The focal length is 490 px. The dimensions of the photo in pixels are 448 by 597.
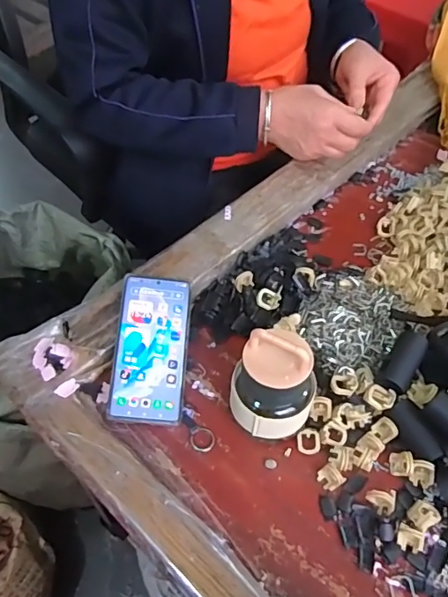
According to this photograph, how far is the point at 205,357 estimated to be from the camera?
552mm

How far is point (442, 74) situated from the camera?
789 mm

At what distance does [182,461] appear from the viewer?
18.60 inches

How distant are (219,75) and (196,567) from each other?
0.581 m

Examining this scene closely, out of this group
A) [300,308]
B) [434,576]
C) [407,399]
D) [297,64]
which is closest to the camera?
[434,576]

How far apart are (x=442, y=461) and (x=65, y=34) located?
61.8cm

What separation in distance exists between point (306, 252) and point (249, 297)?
0.389 ft

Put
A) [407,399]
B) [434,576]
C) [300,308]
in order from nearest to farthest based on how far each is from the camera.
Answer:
[434,576]
[407,399]
[300,308]

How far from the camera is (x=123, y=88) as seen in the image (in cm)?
61.9

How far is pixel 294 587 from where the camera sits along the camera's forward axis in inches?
15.93

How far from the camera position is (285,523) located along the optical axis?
438 millimetres

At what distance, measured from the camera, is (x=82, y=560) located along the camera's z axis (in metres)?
1.020

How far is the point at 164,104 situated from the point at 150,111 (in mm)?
20

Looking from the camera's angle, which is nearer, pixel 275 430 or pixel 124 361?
pixel 275 430

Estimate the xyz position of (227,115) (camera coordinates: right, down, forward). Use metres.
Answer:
(0.003, -0.222, 0.625)

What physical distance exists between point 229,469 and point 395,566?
0.545ft

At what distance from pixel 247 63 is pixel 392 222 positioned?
28.1 centimetres

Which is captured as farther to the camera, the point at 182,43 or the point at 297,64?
the point at 297,64

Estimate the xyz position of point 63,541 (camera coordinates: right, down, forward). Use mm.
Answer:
(-360, 547, 1045)

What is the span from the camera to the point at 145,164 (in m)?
0.756

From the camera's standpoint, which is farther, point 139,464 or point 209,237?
point 209,237

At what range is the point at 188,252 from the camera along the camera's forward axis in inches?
23.66

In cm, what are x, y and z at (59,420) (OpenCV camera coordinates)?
(-16.7, 12.3, 48.1)
